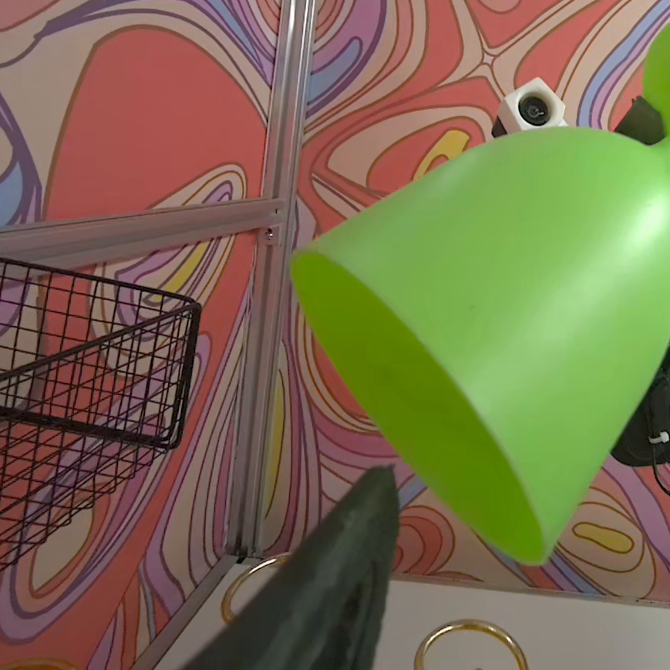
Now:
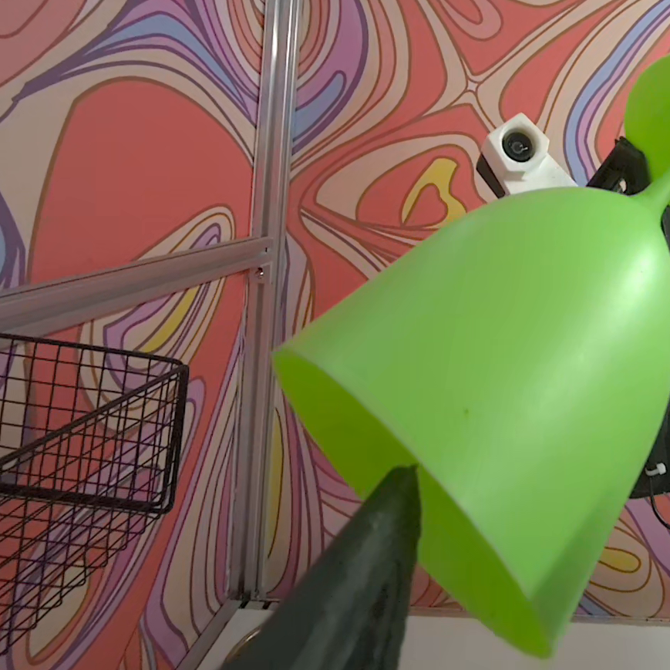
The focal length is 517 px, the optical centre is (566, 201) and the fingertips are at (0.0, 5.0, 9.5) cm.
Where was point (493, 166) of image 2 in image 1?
[507, 127]
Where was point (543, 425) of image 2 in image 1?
[547, 337]
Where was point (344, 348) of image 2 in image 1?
[361, 247]
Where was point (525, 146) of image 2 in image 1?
[541, 111]
